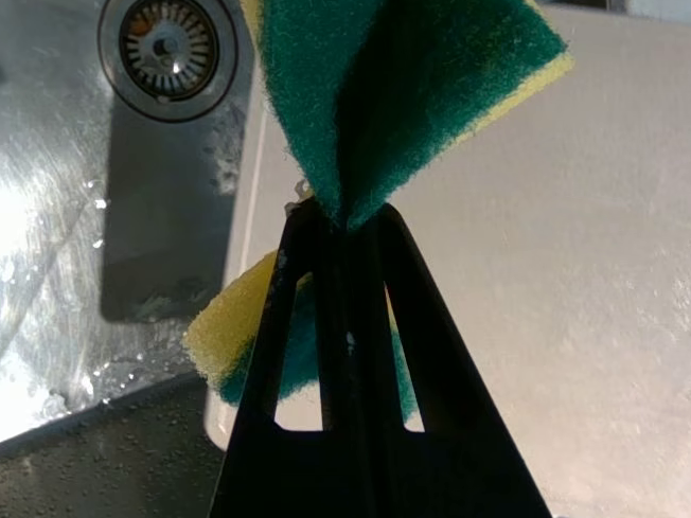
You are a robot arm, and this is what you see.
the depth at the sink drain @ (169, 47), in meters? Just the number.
0.498

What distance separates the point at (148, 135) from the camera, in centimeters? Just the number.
49.7

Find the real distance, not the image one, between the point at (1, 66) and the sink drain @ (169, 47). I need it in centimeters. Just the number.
12.0

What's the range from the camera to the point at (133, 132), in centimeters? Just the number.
49.0

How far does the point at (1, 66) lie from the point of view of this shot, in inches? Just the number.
16.9

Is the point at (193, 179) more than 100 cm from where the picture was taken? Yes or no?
No.

